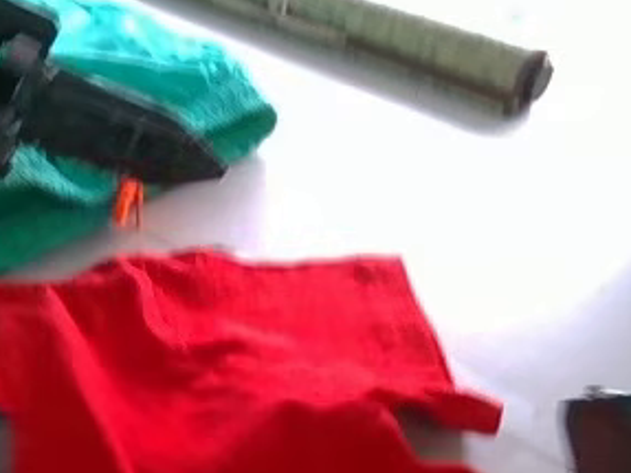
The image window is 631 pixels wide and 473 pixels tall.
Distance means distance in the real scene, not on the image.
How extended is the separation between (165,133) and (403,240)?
0.385ft

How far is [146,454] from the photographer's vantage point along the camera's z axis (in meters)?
0.251

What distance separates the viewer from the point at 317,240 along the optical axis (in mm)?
375

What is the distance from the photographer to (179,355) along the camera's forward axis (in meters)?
0.290

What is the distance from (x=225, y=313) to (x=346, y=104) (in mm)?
203

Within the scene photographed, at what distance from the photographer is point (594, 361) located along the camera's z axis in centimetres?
32.4

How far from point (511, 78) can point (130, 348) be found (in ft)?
0.959

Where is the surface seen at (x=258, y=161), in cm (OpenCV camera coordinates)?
(-2.9, -3.6, 43.3)

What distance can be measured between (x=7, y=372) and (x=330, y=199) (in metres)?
0.186

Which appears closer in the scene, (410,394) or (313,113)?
(410,394)

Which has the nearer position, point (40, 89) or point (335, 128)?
point (40, 89)

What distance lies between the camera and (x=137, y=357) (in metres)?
0.290

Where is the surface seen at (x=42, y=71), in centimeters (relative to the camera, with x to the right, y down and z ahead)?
(-9.6, -5.8, 29.9)

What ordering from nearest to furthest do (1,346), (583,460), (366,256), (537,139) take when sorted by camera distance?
1. (583,460)
2. (1,346)
3. (366,256)
4. (537,139)

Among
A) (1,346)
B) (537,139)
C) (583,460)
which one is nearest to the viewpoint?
(583,460)

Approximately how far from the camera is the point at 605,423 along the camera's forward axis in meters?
0.092

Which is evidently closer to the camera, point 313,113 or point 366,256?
point 366,256

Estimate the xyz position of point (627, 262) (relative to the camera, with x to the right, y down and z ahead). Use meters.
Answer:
(0.133, 0.012, 0.386)

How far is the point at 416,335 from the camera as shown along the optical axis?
0.320 metres

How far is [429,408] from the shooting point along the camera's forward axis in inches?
10.92

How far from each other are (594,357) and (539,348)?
20mm

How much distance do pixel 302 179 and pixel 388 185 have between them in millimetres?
41

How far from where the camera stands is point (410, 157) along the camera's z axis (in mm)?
447
